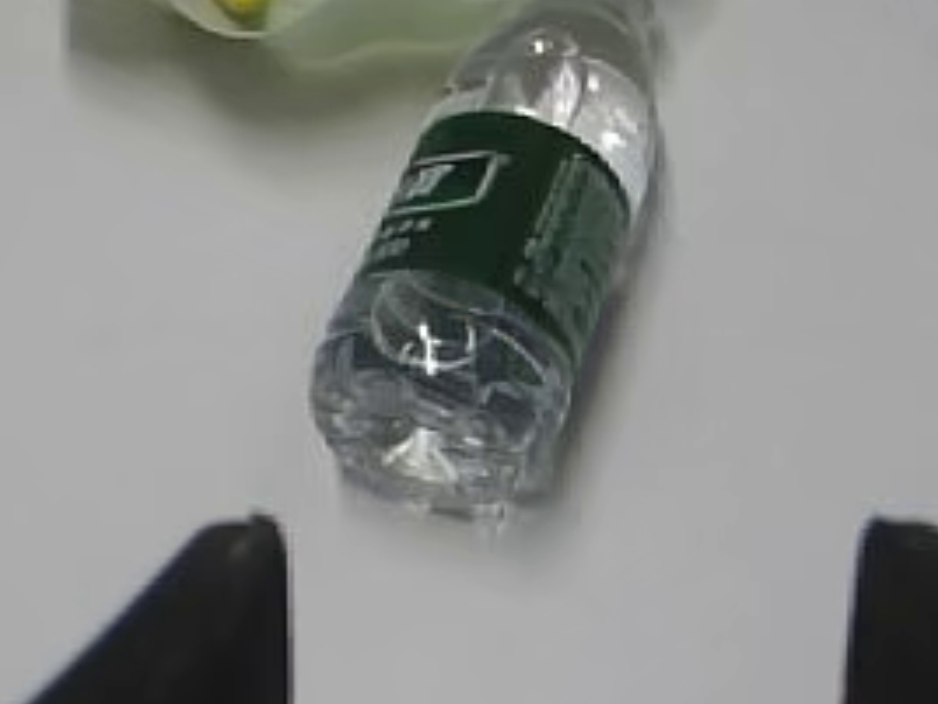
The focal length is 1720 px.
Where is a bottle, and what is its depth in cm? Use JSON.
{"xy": [467, 316], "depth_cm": 38.3}
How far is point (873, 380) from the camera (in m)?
0.434
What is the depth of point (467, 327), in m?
0.382
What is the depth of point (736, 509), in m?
0.410
